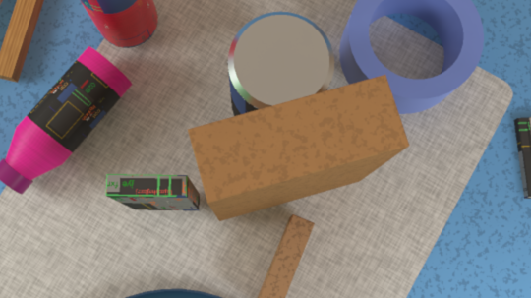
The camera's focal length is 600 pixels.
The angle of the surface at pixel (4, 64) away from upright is 90 deg.
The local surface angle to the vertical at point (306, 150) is 90 deg.
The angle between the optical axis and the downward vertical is 11 deg.
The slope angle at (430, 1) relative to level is 90 deg.
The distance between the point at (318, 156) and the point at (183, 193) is 10 cm.
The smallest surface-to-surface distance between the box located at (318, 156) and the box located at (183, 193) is 1 cm.
